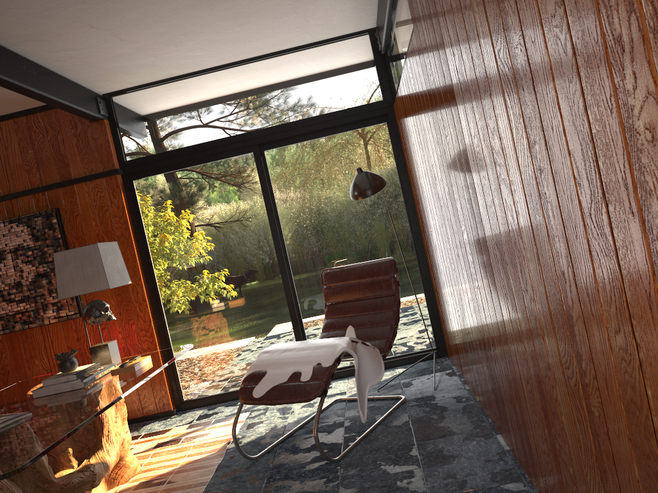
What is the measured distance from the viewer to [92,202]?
444cm

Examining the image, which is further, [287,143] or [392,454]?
[287,143]

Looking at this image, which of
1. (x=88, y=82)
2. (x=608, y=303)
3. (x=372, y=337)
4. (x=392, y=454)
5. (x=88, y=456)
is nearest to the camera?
(x=608, y=303)

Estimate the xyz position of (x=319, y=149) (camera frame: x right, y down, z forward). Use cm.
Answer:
(-8, -76, 445)

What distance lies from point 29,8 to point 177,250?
2.05m

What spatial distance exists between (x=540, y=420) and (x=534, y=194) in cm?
87

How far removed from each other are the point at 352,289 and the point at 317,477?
1420 millimetres

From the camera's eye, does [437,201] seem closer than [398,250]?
Yes

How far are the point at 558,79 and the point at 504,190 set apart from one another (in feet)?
1.99

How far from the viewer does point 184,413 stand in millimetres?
4439

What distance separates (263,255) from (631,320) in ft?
11.8

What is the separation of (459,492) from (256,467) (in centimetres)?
118

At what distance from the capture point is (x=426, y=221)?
3.82 metres

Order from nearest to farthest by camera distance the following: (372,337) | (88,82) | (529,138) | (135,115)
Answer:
(529,138), (372,337), (88,82), (135,115)

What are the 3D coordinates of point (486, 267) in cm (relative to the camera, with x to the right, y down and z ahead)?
(61, 8, 219)

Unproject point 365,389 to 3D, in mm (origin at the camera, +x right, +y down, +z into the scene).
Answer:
(205, 806, 3212)

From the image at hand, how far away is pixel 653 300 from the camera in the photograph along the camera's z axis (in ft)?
3.02

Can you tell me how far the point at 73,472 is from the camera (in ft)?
9.16

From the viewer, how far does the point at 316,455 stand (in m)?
3.00

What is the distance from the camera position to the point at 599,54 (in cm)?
92

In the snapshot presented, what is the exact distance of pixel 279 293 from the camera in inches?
176

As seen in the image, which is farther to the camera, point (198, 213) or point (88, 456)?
point (198, 213)

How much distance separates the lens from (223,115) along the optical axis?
443 cm
